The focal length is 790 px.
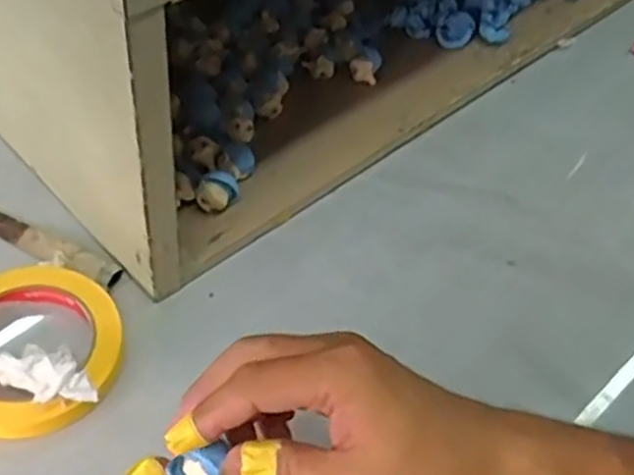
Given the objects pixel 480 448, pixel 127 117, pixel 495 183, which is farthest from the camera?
pixel 495 183

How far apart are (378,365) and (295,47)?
0.36 meters

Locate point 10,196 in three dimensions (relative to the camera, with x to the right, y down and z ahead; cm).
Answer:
(-21.4, -2.9, 54.0)

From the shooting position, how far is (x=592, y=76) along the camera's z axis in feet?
2.18

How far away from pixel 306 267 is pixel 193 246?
7.6 cm

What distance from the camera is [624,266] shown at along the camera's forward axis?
21.16 inches

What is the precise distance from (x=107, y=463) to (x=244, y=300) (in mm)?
131

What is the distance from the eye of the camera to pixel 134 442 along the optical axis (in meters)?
0.44

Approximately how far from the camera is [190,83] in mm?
586

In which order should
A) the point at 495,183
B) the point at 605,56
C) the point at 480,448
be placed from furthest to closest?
the point at 605,56 → the point at 495,183 → the point at 480,448

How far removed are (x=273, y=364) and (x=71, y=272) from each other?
204mm

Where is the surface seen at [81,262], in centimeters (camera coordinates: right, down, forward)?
(-15.2, 1.6, 49.9)

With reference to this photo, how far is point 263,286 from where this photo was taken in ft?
1.68

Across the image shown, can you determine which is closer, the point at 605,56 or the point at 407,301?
the point at 407,301

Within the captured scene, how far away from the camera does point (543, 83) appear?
66.4 centimetres

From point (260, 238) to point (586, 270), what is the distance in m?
0.22

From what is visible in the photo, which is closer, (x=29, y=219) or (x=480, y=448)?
(x=480, y=448)

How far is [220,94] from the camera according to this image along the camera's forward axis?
23.05 inches

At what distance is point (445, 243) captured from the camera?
0.54 meters

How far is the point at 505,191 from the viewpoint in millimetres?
583

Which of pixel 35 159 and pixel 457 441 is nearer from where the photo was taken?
pixel 457 441

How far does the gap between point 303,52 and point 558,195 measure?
22.7 centimetres

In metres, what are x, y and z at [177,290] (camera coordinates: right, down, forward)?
(-0.089, 0.034, 0.497)
